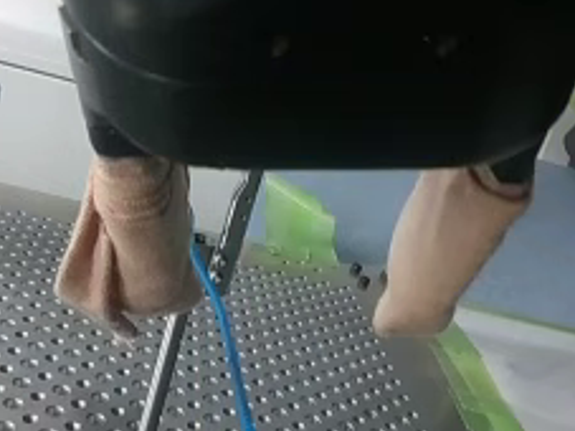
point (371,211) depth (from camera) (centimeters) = 81
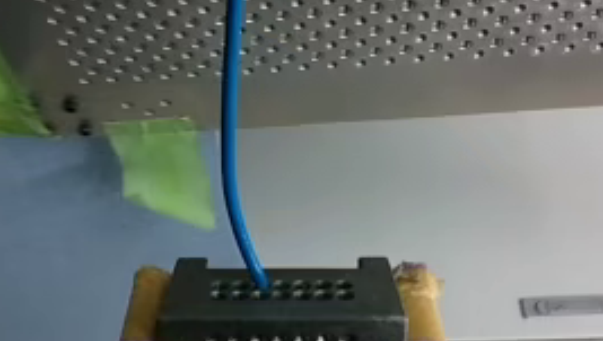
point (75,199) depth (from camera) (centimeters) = 63
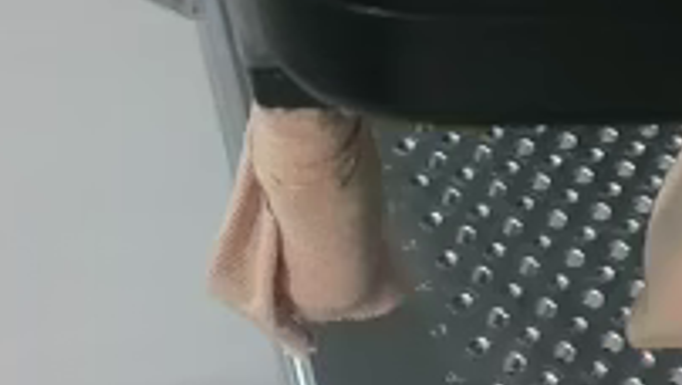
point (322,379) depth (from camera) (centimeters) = 37
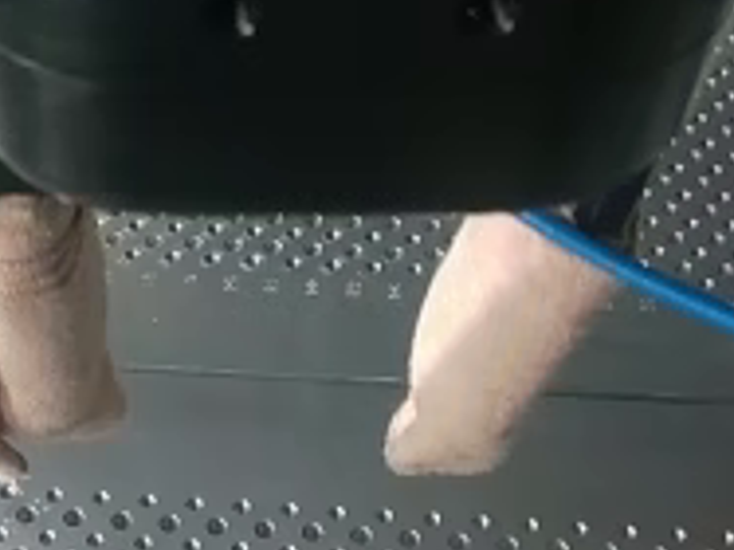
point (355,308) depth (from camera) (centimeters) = 54
